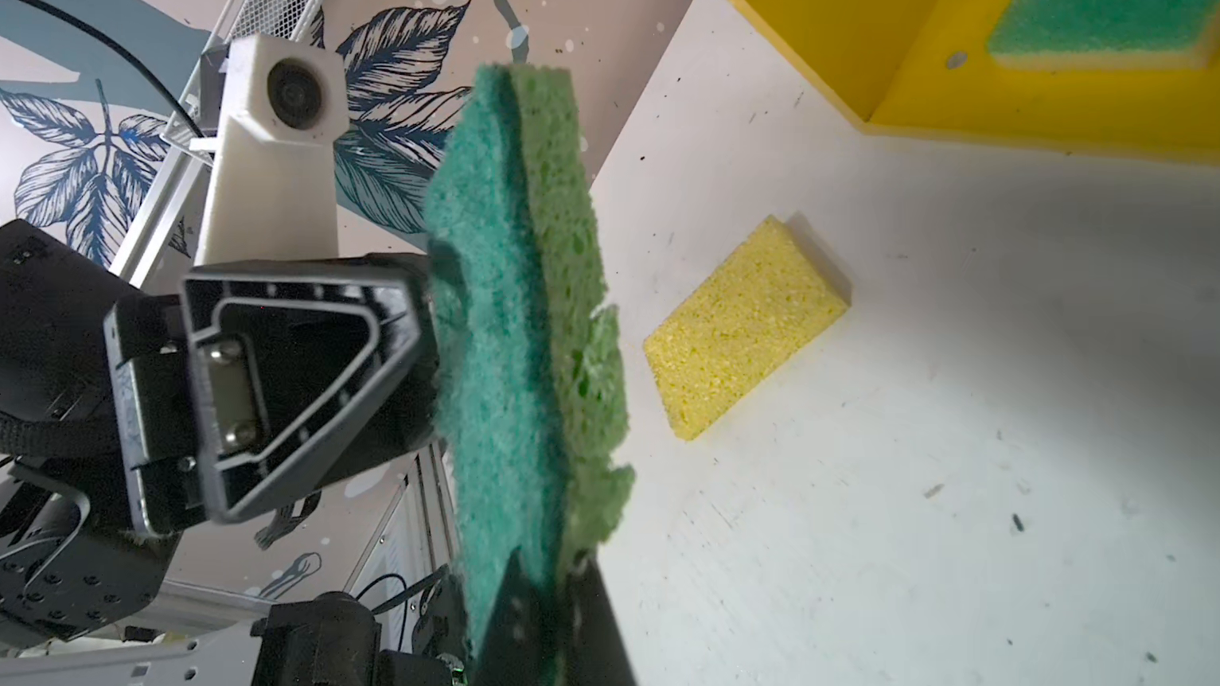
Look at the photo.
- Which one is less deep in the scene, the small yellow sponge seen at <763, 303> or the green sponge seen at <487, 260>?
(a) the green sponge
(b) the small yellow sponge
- a
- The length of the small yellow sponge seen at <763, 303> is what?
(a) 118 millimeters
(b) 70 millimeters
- a
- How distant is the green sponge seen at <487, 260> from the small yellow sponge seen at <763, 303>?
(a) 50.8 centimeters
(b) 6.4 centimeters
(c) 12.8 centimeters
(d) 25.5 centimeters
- d
